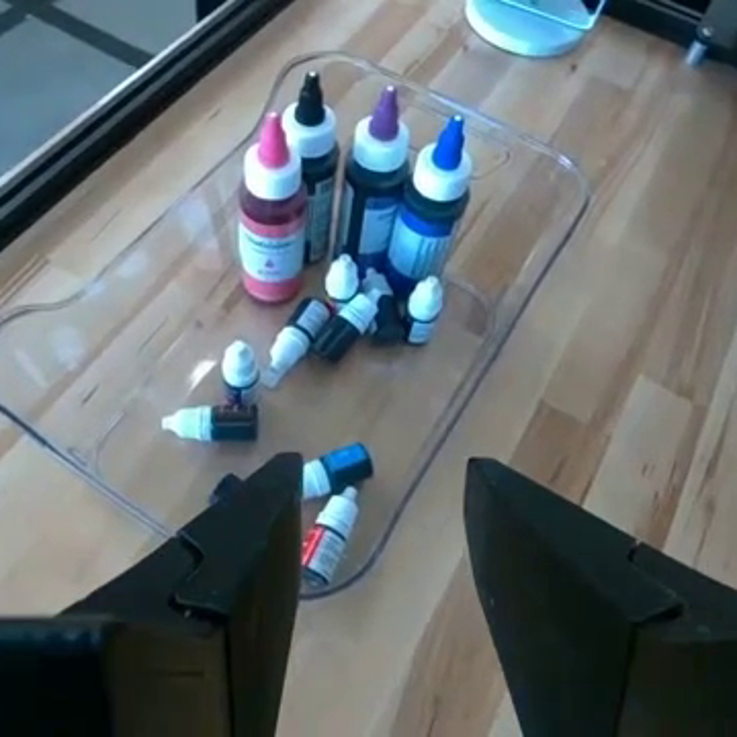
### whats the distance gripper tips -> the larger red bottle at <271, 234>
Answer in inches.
Around 10.0 in to the larger red bottle at <271, 234>.

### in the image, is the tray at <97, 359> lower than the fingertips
Nope.

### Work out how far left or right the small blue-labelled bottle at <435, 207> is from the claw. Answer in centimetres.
Probably 3.9 cm right.

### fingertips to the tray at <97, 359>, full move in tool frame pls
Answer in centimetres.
In the gripper's frame, the offset from the fingertips to the tray at <97, 359> is 14.4 cm left, 6.2 cm down and 25.1 cm forward.

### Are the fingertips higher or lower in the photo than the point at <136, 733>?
The fingertips are higher in the photo.

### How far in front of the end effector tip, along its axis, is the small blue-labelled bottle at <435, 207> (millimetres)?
247 mm ahead.

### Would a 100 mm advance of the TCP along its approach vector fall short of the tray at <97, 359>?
Yep.

